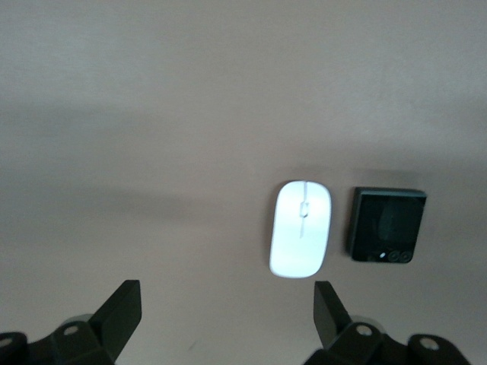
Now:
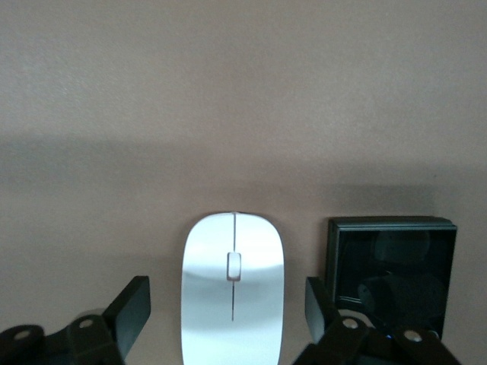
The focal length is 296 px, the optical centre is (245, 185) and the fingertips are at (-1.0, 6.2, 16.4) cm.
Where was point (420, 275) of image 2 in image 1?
[403, 222]
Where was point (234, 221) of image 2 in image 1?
[304, 184]
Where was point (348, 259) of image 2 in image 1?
[364, 212]
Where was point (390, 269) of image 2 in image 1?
[387, 218]
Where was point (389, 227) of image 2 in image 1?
[389, 193]
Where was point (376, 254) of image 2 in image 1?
[379, 210]
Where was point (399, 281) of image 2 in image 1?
[390, 226]
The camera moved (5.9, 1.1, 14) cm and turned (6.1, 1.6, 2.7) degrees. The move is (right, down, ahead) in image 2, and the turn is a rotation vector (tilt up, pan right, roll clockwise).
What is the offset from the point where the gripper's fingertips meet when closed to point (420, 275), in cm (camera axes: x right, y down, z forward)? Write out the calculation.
Same point in image 1: (403, 222)
Lens distortion: small
Corrected for the turn = (403, 222) rotated by (-6.1, -1.6, -2.7) degrees = (398, 246)
Parallax in y = 246 − 275 = -29 px
Pixels from centre = 246 − 185 = 61 px
Depth = (focal length × move down − pixels from centre × move ahead) / parallax = (296 × 1.1 − 61 × 14) / (-29) = (325.6 − 854) / (-29) = -528.4 / (-29) = 18.2 cm
Right of the camera ≈ 10.9 cm
Down from the camera ≈ 5.6 cm
From the fingertips = (right, down, depth) − fingertips = (10.9, 5.6, 18.2) − (-1.0, 6.2, 16.4) = (11.9, -0.6, 1.8) cm
Between the fingers? no
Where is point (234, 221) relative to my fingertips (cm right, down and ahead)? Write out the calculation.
Same point in image 1: (304, 184)
Lens distortion: small
Corrected for the turn = (304, 184) rotated by (-6.1, -1.6, -2.7) degrees = (296, 213)
Parallax in x = 296 − 234 = 62 px
Pixels from centre = 296 − 245 = 51 px
Depth = (focal length × move right − pixels from centre × move ahead) / parallax = (296 × 5.9 − 51 × 14) / 62 = (1746.4 − 714) / 62 = 1032.4 / 62 = 16.7 cm
Right of the camera = (x − centre x) × depth / focal length = (234 − 245) × 16.7 / 296 = -0.6 cm
Down from the camera = (y − centre y) × depth / focal length = (221 − 185) × 16.7 / 296 = 2.0 cm
From the fingertips = (right, down, depth) − fingertips = (-0.6, 2.0, 16.7) − (-1.0, 6.2, 16.4) = (0.4, -4.2, 0.3) cm
Between the fingers? no
